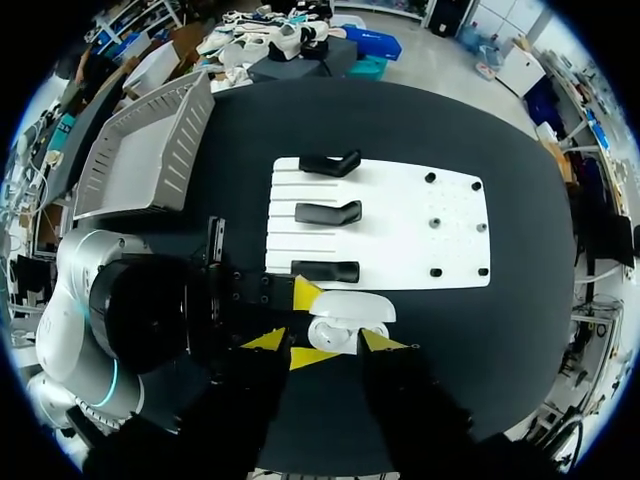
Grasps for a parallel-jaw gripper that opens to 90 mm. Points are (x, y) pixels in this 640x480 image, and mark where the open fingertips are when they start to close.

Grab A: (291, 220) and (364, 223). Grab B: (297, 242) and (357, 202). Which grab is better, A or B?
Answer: A

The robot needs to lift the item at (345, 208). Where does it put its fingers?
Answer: [[327, 199], [327, 235]]

